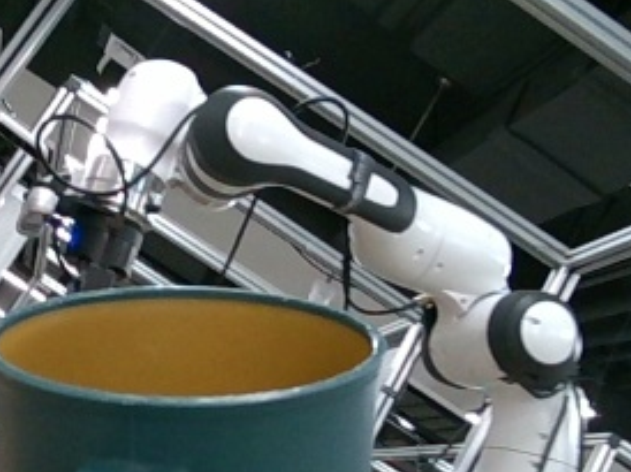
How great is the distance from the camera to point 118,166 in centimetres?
89.0

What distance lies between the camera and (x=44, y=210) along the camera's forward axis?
2.963ft

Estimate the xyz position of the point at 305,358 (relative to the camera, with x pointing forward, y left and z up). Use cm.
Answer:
(19.7, 0.3, -2.7)

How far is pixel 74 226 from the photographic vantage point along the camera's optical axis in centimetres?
88.1

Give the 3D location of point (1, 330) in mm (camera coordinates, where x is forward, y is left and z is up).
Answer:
(175, 64, -19)

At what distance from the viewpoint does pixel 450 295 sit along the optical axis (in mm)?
1097

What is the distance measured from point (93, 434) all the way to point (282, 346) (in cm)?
7.1

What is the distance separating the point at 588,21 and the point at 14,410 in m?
1.314

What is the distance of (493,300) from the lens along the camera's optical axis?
1.070 m

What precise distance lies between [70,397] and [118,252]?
0.763 metres

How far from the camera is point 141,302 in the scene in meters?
0.204

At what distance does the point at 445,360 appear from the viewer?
1.106 meters

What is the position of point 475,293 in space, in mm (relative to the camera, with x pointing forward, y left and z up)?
(1096, -184, -70)

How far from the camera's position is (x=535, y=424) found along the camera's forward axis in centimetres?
104.6

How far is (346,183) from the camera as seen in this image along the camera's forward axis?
961 millimetres

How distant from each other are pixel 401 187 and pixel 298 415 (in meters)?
0.887
